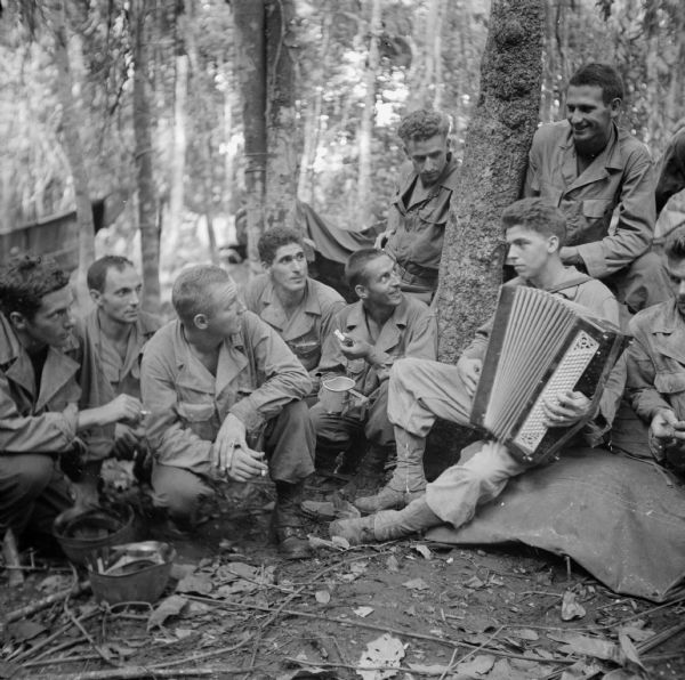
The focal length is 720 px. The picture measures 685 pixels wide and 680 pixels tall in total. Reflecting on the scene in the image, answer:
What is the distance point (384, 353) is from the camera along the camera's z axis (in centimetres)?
502

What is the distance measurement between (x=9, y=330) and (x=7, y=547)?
1169 millimetres

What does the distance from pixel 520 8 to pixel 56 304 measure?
346 cm

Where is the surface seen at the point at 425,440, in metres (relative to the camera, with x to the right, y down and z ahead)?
(0.52, 0.63, 4.53)

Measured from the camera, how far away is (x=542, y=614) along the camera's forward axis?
3.36 metres

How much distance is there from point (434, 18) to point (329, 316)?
35.8ft

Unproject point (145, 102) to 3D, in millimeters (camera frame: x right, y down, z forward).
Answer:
(-2620, -3167, 9609)

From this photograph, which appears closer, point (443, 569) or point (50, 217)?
point (443, 569)

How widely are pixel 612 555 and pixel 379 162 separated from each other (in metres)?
13.2

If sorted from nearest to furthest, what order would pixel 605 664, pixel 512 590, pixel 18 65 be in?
pixel 605 664 → pixel 512 590 → pixel 18 65

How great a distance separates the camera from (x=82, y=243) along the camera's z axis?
10125 millimetres

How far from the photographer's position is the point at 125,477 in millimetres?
4879

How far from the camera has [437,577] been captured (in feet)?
12.1

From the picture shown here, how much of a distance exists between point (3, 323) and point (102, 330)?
3.66ft

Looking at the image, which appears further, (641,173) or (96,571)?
(641,173)

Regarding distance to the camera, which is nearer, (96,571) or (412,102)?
(96,571)

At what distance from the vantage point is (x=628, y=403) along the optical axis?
413 centimetres

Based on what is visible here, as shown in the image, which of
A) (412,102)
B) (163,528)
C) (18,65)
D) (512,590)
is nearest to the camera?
(512,590)

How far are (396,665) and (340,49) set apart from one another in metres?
14.4

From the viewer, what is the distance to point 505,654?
3041 millimetres

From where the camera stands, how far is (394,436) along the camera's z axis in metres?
4.84

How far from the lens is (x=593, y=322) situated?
11.3ft

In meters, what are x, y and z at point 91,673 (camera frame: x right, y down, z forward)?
(-1.02, 1.36, 2.93)
